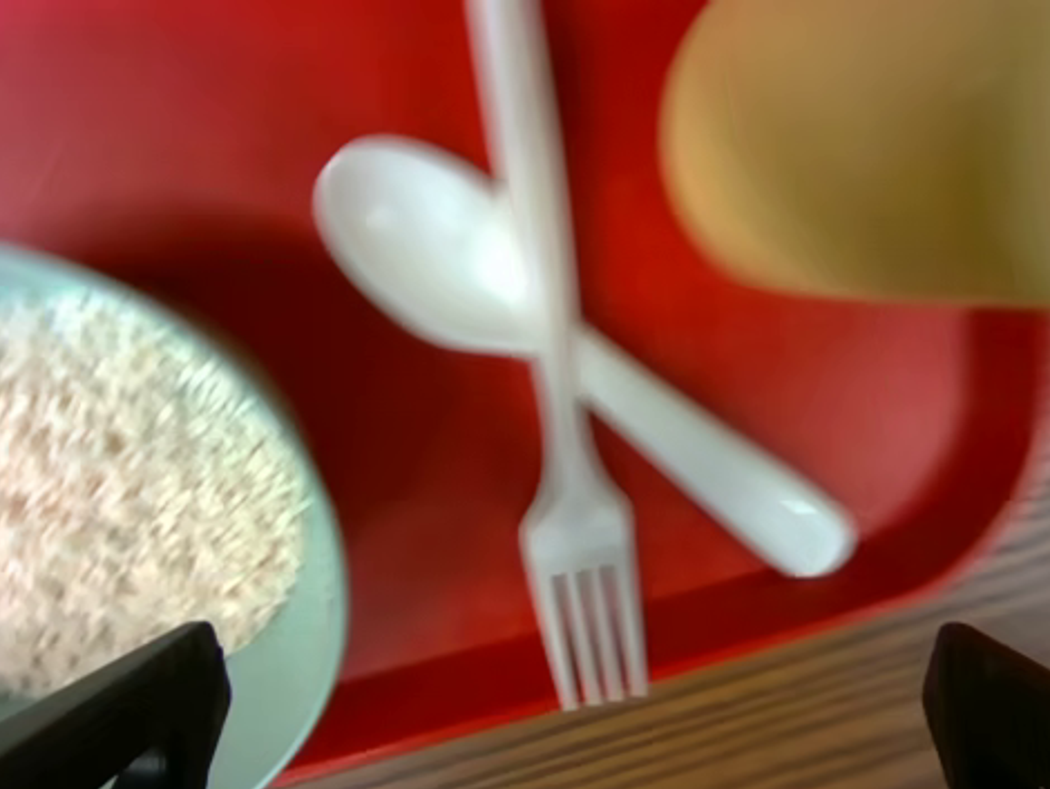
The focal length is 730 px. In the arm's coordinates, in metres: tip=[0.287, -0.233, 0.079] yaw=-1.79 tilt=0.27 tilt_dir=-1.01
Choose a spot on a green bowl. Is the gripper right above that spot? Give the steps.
Green bowl: at (284, 678)
Spot straight below the gripper: (511, 454)
Gap right in the image: about -0.049 m
Gap up in the image: about -0.033 m
Image right, in the arm's axes = (cos(yaw), sin(yaw)) = (cos(-1.79), sin(-1.79)) = (-0.217, -0.976)
Image up, in the arm's axes = (-sin(yaw), cos(yaw)) = (0.976, -0.217)
Move = gap right * image right + gap up * image up = -0.049 * (-0.217, -0.976) + (-0.033) * (0.976, -0.217) = (-0.022, 0.055) m
Target = tip + move = (0.287, -0.233) + (-0.022, 0.055) = (0.265, -0.178) m
Length of the move = sqrt((-0.022)^2 + 0.055^2) = 0.059 m
Lined up (within 0.02 m)? 0.059 >= 0.02, so no
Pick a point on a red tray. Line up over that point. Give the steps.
Red tray: at (106, 130)
Spot straight below the gripper: (511, 454)
Gap right in the image: about -0.078 m
Gap up in the image: about 0.071 m
Image right, in the arm's axes = (cos(yaw), sin(yaw)) = (cos(-1.79), sin(-1.79)) = (-0.217, -0.976)
Image up, in the arm's axes = (-sin(yaw), cos(yaw)) = (0.976, -0.217)
Move = gap right * image right + gap up * image up = -0.078 * (-0.217, -0.976) + 0.071 * (0.976, -0.217) = (0.086, 0.061) m
Target = tip + move = (0.287, -0.233) + (0.086, 0.061) = (0.373, -0.172) m
Length of the move = sqrt(0.086^2 + 0.061^2) = 0.105 m
Lined up before the move (within 0.02 m)? 0.105 >= 0.02, so no
